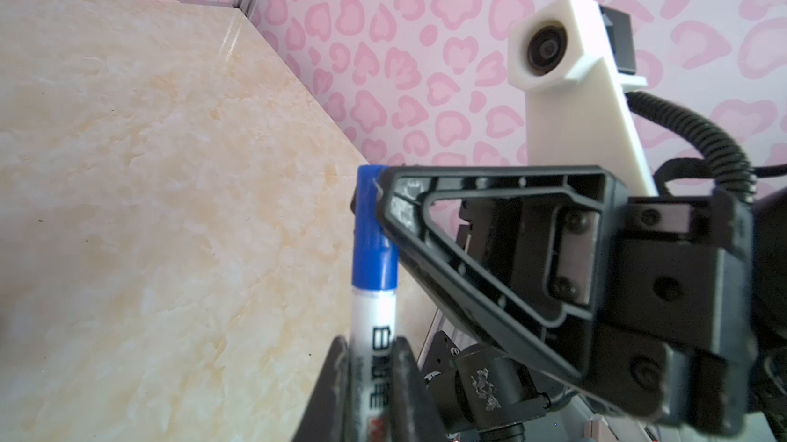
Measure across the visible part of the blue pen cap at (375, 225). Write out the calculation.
Actual span ≈ 3.4 cm
Edge pixels: (374, 290), (377, 165)
Span in pixels = sqrt((377 - 374)^2 + (290 - 165)^2) = 125 px
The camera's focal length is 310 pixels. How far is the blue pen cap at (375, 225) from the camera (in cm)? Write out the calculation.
Depth = focal length * actual span / span in pixels = 310 * 3.4 / 125 = 8.4 cm
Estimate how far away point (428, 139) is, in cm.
65.9
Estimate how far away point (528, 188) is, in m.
0.103
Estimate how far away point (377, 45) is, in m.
0.645
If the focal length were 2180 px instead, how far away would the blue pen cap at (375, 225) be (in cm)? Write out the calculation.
Depth = focal length * actual span / span in pixels = 2180 * 3.4 / 125 = 59.3 cm
